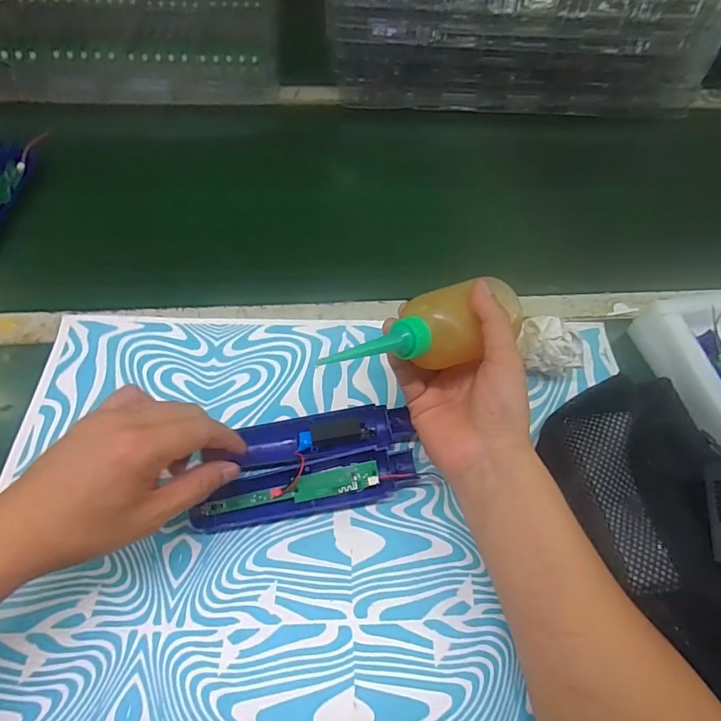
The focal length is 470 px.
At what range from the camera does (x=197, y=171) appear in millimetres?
749

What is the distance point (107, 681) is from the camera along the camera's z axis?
11.95 inches

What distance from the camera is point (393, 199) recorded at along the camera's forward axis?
834mm

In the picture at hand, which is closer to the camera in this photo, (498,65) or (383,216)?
(498,65)

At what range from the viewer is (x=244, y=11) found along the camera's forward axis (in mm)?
803

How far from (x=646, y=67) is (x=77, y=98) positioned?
0.83 meters

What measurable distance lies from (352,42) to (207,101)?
230mm

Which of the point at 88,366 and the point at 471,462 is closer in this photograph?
the point at 471,462

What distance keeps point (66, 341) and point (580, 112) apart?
80.3cm

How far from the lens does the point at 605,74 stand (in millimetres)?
719

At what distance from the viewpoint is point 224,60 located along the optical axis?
708 mm

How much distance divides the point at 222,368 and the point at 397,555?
0.23m

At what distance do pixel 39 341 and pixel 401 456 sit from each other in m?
0.36

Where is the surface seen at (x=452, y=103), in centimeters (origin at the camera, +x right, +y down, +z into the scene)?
(14.1, -39.4, 72.3)

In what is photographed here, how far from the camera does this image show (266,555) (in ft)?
1.16

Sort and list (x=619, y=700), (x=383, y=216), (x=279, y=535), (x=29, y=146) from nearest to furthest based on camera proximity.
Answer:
(x=619, y=700) < (x=279, y=535) < (x=29, y=146) < (x=383, y=216)

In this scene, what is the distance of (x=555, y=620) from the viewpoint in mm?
281

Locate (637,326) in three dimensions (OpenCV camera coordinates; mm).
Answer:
(282, -35, 481)

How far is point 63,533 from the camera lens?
0.828 feet

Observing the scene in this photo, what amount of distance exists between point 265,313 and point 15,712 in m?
0.35

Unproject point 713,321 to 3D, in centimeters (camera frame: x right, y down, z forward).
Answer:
(34.3, -3.8, 45.8)

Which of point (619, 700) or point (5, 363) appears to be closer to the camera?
point (619, 700)

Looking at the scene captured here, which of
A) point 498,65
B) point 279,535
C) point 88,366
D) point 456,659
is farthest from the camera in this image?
point 498,65
